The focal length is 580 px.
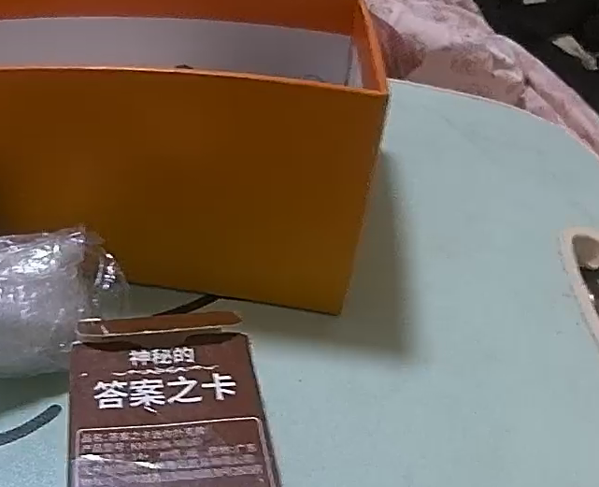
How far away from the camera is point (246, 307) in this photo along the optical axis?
0.551 ft

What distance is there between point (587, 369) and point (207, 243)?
0.127 metres

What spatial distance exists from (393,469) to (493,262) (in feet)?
0.333

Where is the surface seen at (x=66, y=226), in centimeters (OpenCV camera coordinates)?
(-6.5, -0.6, 15.6)

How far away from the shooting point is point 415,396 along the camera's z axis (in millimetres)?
151

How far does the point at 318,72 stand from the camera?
248mm

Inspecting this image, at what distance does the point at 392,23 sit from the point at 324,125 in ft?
1.646

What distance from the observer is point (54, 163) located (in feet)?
0.471

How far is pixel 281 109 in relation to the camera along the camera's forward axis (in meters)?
0.133

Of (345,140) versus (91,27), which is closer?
(345,140)

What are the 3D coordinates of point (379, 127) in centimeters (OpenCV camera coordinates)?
(1.9, -2.7, 13.4)

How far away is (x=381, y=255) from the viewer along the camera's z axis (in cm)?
19.9

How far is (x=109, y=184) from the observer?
0.147 meters

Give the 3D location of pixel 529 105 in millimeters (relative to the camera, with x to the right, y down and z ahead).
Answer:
(301, -183, 697)

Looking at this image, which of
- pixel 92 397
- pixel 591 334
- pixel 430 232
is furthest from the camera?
pixel 430 232

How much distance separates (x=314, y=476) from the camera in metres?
0.127

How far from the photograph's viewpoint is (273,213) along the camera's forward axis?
151mm

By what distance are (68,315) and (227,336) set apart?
3.8 cm

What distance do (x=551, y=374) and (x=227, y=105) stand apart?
0.123 metres

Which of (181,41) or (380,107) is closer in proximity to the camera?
(380,107)

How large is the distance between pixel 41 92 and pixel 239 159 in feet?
0.171

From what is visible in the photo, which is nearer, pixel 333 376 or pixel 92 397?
pixel 92 397

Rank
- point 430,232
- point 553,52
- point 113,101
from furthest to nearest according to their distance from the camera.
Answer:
point 553,52, point 430,232, point 113,101
